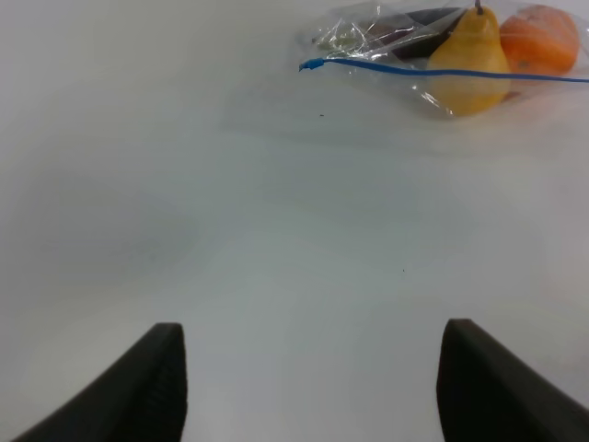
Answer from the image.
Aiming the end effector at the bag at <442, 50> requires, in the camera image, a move up.
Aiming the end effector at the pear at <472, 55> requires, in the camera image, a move up.
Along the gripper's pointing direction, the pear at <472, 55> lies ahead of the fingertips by 14.5 in.
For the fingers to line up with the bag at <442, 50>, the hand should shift 4.6 in right.
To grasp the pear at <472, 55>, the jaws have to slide right.
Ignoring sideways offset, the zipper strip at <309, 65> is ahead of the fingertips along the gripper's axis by 16.4 in.
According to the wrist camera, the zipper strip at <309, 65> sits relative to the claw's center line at 0.4 in up.
